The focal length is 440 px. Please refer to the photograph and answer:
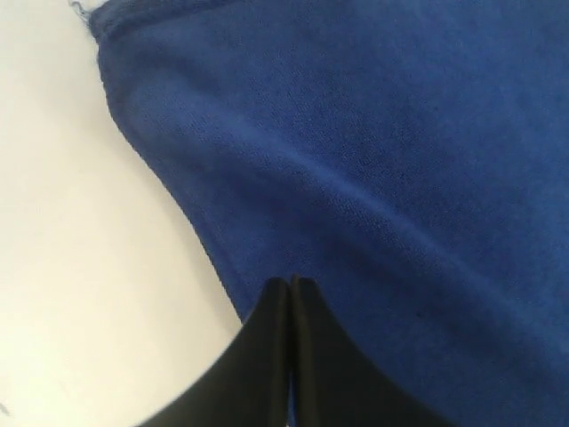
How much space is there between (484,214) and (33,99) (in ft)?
0.659

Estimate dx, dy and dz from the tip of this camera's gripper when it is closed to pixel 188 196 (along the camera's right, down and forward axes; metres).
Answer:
(-0.040, -0.031, 0.059)

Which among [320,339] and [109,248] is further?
[109,248]

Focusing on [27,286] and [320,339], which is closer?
[320,339]

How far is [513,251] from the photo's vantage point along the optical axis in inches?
7.09

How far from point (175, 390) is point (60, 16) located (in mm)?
175

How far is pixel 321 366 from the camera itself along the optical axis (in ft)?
0.247

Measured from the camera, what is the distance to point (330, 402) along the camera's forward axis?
64mm

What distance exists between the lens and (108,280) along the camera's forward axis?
0.610 feet

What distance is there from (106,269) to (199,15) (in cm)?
11.5

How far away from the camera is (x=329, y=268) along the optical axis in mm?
174

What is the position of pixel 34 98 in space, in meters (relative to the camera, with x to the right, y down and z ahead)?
(-0.111, -0.043, 0.197)

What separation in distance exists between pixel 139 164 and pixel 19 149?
0.166ft

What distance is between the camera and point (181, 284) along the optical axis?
19.0 cm

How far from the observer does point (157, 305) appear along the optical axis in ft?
0.612

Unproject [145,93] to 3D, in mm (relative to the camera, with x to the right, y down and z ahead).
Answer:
(-56, -40, 178)

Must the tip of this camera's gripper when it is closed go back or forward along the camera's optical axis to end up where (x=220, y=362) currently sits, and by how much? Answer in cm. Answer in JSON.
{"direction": "back", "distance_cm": 4.2}

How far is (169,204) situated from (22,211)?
0.060 metres

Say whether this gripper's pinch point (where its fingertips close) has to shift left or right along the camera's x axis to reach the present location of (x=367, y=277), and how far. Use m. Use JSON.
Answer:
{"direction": "right", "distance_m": 0.032}

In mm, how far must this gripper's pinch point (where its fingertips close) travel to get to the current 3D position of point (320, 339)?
36

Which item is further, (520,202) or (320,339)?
(520,202)

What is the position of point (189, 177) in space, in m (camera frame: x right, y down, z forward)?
(-0.038, -0.007, 0.177)

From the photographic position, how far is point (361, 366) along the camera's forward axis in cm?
7.6

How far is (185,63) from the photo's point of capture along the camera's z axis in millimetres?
180
